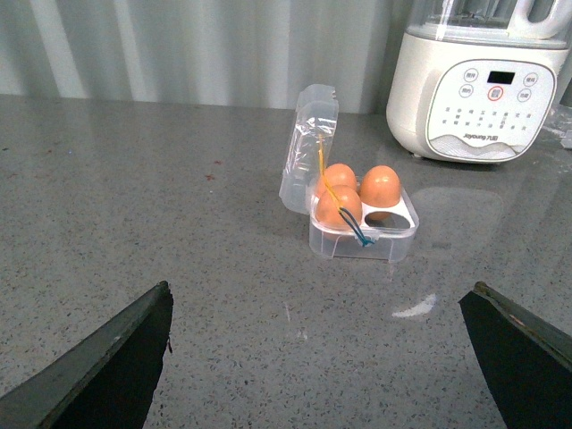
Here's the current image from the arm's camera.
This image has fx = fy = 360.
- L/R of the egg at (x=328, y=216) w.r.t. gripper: Right
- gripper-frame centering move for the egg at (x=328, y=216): Right: 3 centimetres; down: 9 centimetres
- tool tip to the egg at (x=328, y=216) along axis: 20 centimetres
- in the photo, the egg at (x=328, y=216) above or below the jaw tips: Above
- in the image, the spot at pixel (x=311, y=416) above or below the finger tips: Below
